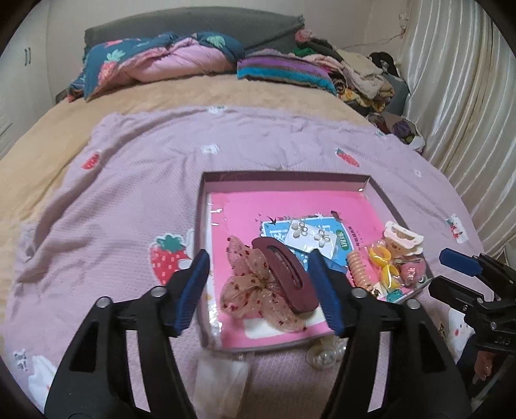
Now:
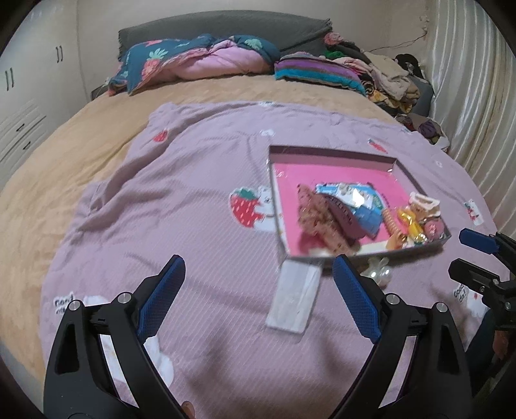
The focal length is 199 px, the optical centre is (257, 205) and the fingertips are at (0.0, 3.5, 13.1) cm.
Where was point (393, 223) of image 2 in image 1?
[362, 271]
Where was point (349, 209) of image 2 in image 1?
[300, 260]
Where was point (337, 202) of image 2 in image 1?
[282, 257]
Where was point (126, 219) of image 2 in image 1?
[55, 271]
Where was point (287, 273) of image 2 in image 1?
[204, 374]
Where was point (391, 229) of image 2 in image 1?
[357, 280]
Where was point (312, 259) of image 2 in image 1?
[236, 352]
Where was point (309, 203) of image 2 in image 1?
[242, 266]
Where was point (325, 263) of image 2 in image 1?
[256, 355]
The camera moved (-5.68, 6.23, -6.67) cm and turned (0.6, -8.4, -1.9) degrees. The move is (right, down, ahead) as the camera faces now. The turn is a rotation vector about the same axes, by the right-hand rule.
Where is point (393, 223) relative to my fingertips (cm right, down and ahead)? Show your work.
In image 1: (362, 271)
Lens distortion: too large to triangulate
Estimated depth ≈ 25.7 cm
Right of the camera ≈ 21.2 cm
Down from the camera ≈ 2.8 cm
Offset = (right, down, depth) - fingertips = (21.2, 2.8, 25.7) - (0.0, 3.5, 13.1) = (21.2, -0.7, 12.6) cm
Between the fingers? no
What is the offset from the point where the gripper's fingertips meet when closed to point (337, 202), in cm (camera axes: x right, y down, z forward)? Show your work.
In image 1: (282, 257)
Lens distortion: small
Without the rotation = (282, 257) rotated by (-0.6, 8.4, 1.9) degrees = (311, 262)
Parallax in y = 262 - 202 = 60 px
Pixels from centre = 262 - 205 = 57 px
Depth = (focal length · move down - pixels from centre · move ahead) / parallax = (199 · 6.23 - 57 · (-6.67)) / 60 = (1239.77 - (-380.19)) / 60 = 1619.96 / 60 = 27.0 cm
Right of the camera ≈ 11.4 cm
Down from the camera ≈ -0.5 cm
Offset = (right, down, depth) - fingertips = (11.4, -0.5, 27.0) - (0.0, 3.5, 13.1) = (11.4, -4.0, 13.9) cm
Between the fingers? no
